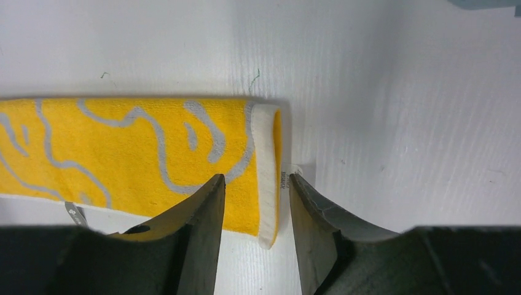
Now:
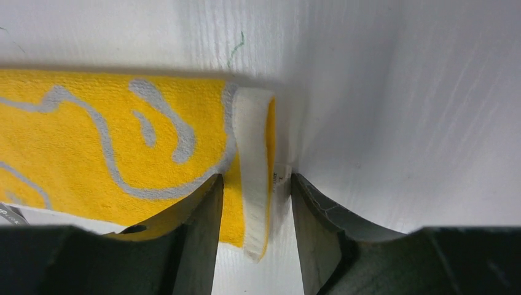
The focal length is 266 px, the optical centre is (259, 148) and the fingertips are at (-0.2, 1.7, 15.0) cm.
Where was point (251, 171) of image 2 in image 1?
[264, 164]
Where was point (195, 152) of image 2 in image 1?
[224, 153]
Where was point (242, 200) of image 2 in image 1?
[257, 191]
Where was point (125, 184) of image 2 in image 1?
[170, 182]
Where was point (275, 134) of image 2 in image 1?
[281, 137]
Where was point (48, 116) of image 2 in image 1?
[125, 129]
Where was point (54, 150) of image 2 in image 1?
[123, 156]
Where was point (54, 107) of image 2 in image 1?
[131, 122]
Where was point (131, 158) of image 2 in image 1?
[177, 160]
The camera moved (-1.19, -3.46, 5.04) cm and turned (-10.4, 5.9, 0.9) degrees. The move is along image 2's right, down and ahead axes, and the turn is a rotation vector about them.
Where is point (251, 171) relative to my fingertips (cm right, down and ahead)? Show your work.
Same point in image 1: (264, 164)
Lens distortion: small
Corrected for the turn = (264, 164) rotated by (10.4, -5.9, -0.9) degrees = (236, 116)
Disparity in y = 116 - 171 = -55 px
Pixels from centre = 116 - 148 = -32 px
Depth = (focal length * move down - pixels from centre * move ahead) / disparity = (266 * (-3.46) - (-32) * 5.04) / (-55) = (-920.36 - (-161.28)) / (-55) = -759.08 / (-55) = 13.8 cm
Right of the camera = (x - centre x) * depth / focal length = (251 - 259) * 13.8 / 266 = -0.4 cm
Down from the camera = (y - centre y) * depth / focal length = (171 - 148) * 13.8 / 266 = 1.2 cm
From the fingertips = (right, down, depth) - fingertips = (-0.4, 1.2, 13.8) - (-0.2, 1.7, 15.0) = (-0.2, -0.5, -1.2) cm
Between the fingers? maybe
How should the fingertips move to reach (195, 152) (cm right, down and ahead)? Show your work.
Same point in image 1: (224, 153)
Lens distortion: small
Corrected for the turn = (224, 153) rotated by (10.4, -5.9, -0.9) degrees = (195, 105)
Disparity in y = 105 - 152 = -47 px
Pixels from centre = 105 - 148 = -43 px
Depth = (focal length * move down - pixels from centre * move ahead) / disparity = (266 * (-3.46) - (-43) * 5.04) / (-47) = (-920.36 - (-216.72)) / (-47) = -703.64 / (-47) = 15.0 cm
Right of the camera = (x - centre x) * depth / focal length = (195 - 259) * 15.0 / 266 = -3.6 cm
Down from the camera = (y - centre y) * depth / focal length = (152 - 148) * 15.0 / 266 = 0.2 cm
From the fingertips = (right, down, depth) - fingertips = (-3.6, 0.2, 15.0) - (-0.2, 1.7, 15.0) = (-3.4, -1.5, 0.0) cm
Between the fingers? maybe
